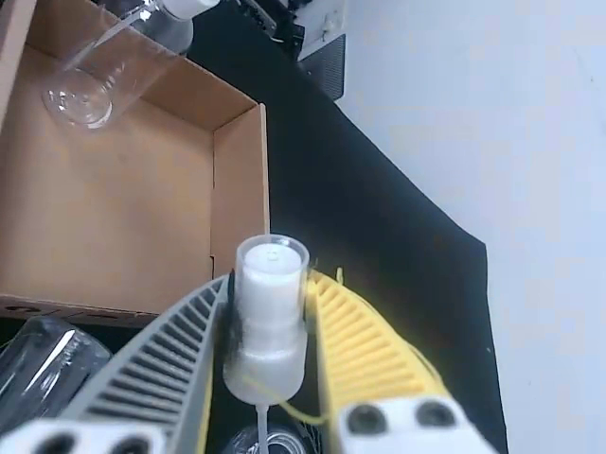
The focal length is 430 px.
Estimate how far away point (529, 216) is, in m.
0.843
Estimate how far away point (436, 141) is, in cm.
105.2
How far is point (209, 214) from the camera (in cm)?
31.7
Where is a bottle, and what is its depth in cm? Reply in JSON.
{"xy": [133, 38], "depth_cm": 20.3}
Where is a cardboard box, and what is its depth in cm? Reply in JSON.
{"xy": [125, 215], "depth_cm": 26.4}
